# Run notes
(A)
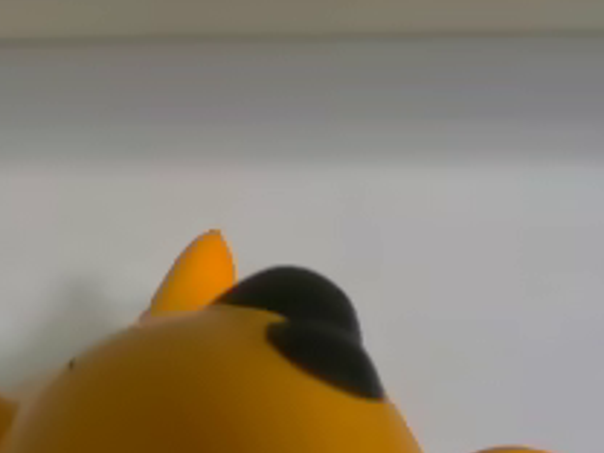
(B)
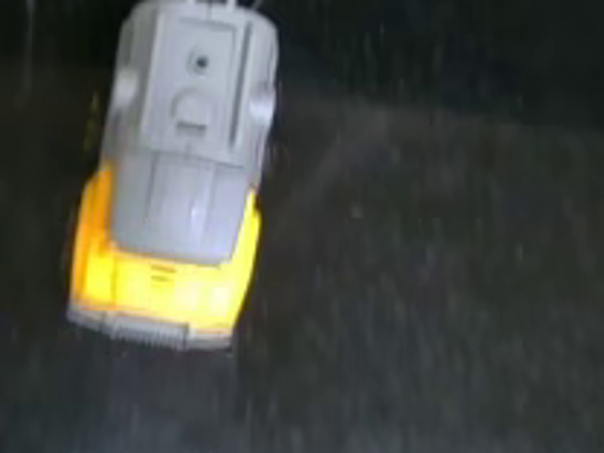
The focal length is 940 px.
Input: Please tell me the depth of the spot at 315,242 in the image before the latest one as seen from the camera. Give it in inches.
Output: around 10.5 inches
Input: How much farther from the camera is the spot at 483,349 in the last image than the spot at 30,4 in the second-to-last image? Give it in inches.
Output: 2.4 inches
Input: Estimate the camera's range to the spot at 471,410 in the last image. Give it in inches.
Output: around 14.1 inches
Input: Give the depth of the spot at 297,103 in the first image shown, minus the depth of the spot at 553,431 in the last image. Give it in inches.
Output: -2.5 inches
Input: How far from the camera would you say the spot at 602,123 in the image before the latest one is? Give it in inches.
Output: around 11.9 inches
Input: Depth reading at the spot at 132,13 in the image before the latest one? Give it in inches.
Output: around 12.2 inches
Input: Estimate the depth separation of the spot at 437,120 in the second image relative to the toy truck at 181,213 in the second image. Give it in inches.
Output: around 4.0 inches
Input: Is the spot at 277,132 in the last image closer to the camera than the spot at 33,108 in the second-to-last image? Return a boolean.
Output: false
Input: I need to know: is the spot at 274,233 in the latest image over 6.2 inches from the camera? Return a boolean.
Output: true
